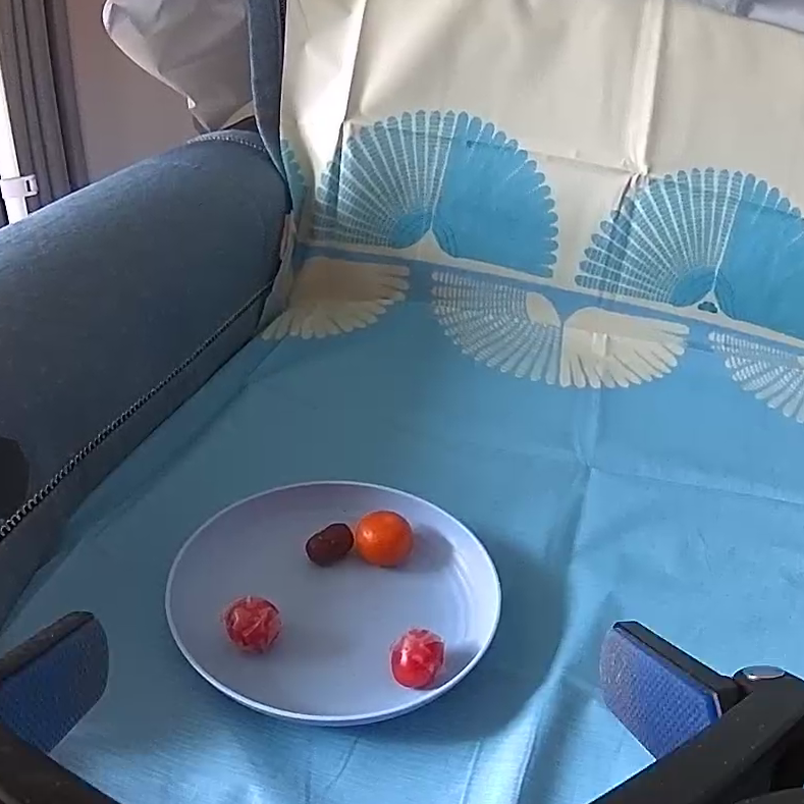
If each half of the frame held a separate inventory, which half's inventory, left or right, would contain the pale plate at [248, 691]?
Left
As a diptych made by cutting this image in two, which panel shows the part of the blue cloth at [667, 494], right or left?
Right
